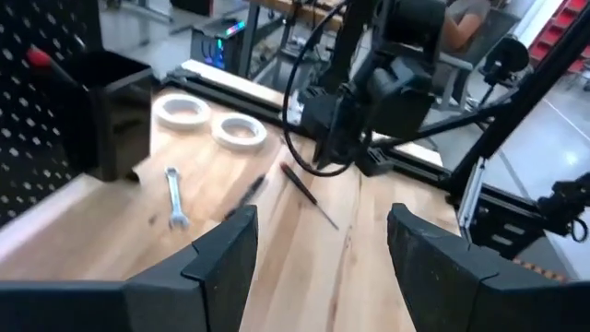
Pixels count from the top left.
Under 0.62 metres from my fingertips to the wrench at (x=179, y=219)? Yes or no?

yes

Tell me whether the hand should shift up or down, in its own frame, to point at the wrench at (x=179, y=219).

down

